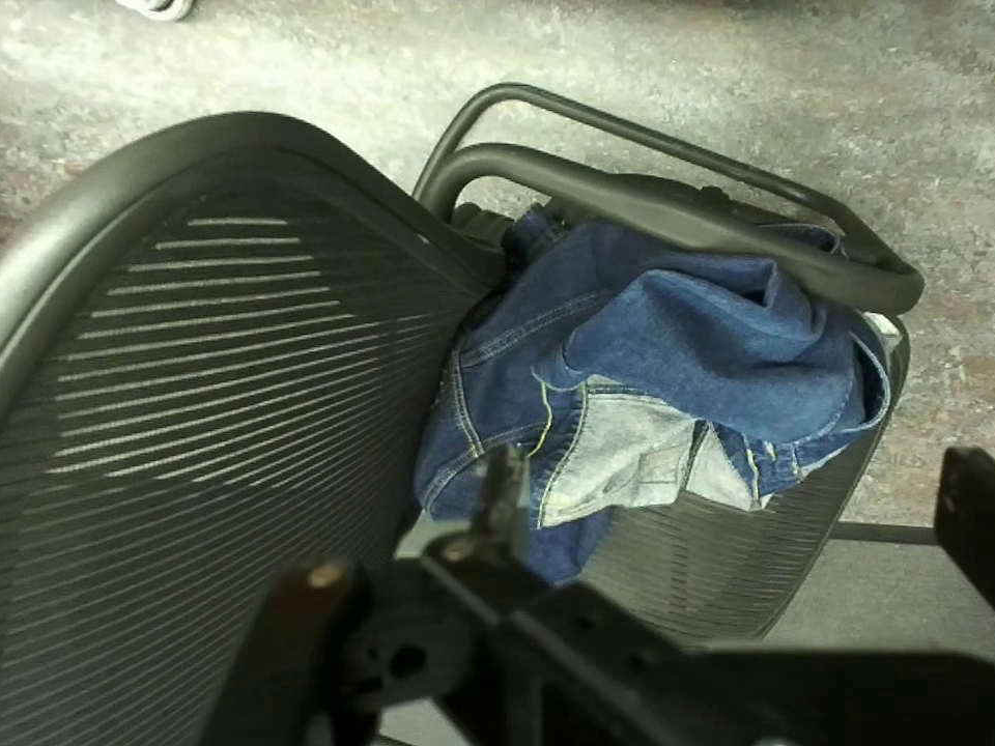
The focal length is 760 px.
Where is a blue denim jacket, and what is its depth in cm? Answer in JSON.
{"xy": [669, 374], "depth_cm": 49.6}
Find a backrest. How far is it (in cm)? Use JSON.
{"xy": [176, 392], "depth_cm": 36.5}
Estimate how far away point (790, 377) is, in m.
0.52
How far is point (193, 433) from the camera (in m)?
0.39
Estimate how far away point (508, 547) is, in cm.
12.2
